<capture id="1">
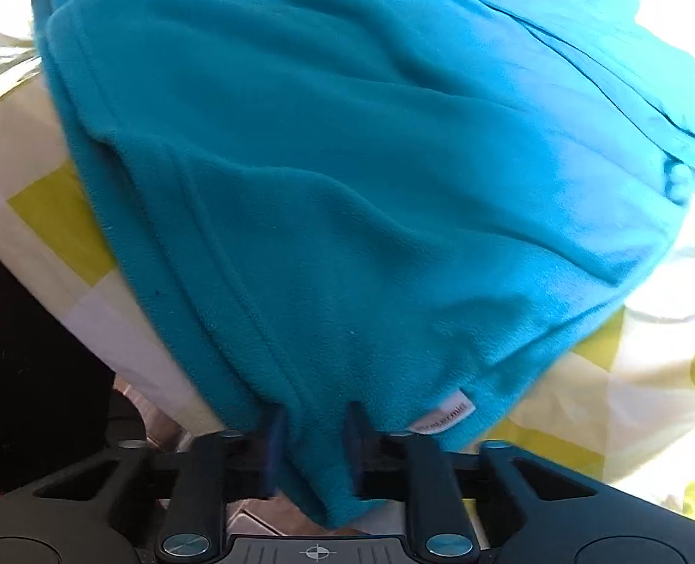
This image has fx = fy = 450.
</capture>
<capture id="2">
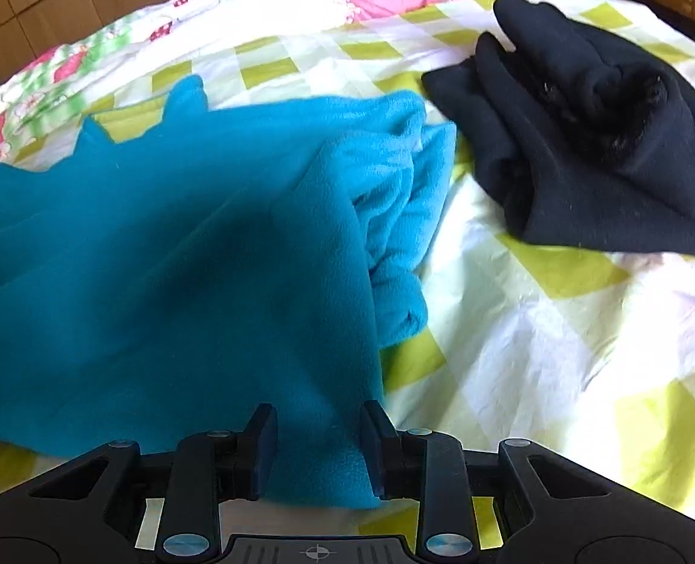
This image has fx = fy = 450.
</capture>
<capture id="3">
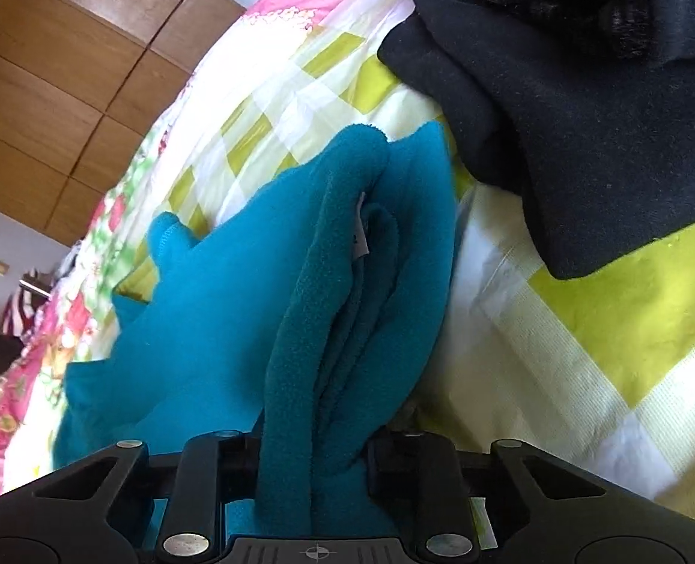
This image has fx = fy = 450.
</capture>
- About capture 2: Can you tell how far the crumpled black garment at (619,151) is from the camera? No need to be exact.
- Maybe 18 cm.
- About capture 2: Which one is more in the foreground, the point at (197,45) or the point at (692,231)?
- That would be the point at (692,231).
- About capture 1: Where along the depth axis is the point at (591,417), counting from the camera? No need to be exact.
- It's 19 cm away.
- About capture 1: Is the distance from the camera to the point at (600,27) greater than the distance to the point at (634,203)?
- Yes.
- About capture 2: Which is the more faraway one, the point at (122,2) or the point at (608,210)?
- I'd go with the point at (122,2).
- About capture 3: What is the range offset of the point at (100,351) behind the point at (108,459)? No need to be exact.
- It's 45 cm deeper.
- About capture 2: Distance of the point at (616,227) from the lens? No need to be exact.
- Estimated at 19 cm.
